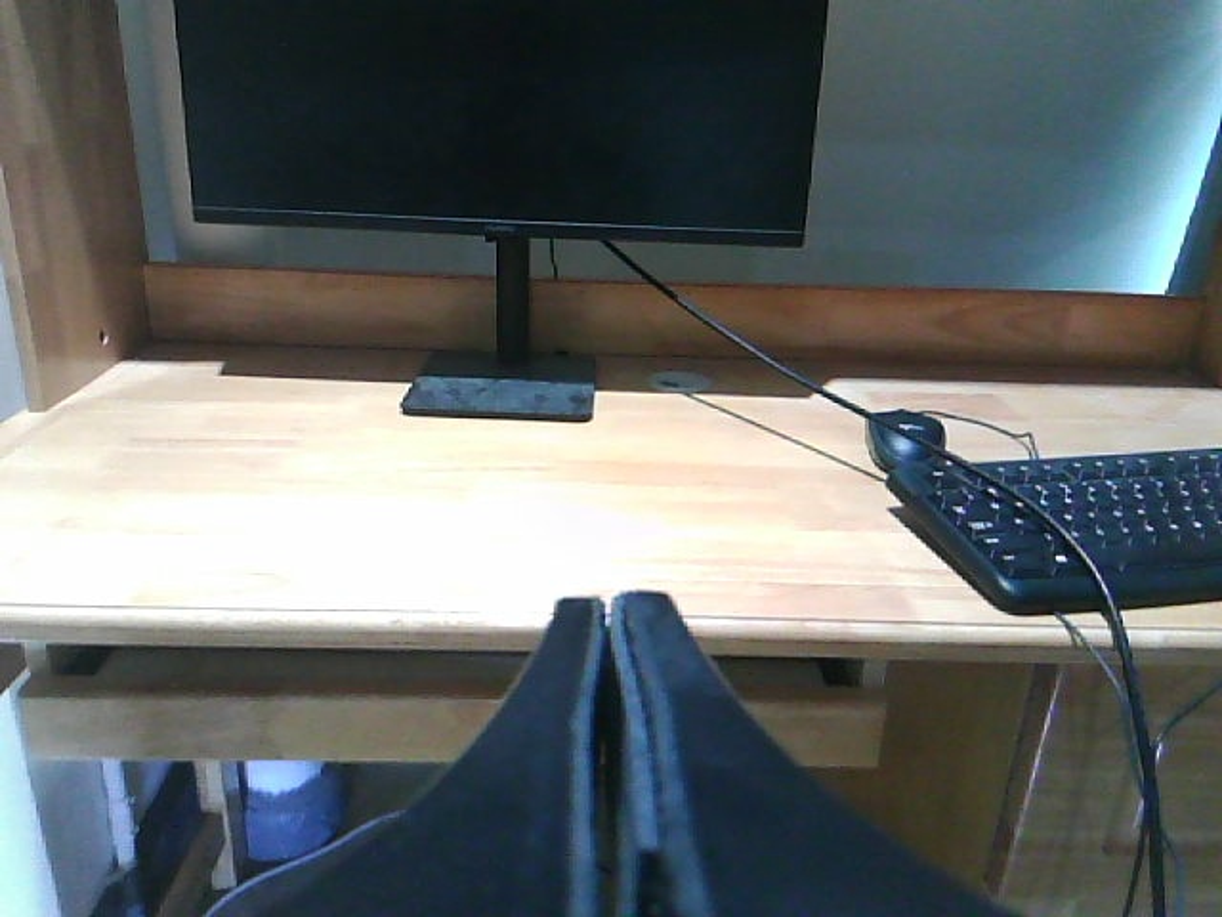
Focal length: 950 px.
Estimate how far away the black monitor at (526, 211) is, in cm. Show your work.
True span ~ 53.7 cm
Opposite edges: (193, 211), (806, 211)
Span in pixels = 806 - 193 = 613 px
Depth = focal length * true span / span in pixels = 950 * 53.7 / 613 = 83.2 cm
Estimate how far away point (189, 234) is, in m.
1.03
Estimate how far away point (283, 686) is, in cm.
58.3
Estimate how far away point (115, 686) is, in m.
0.58
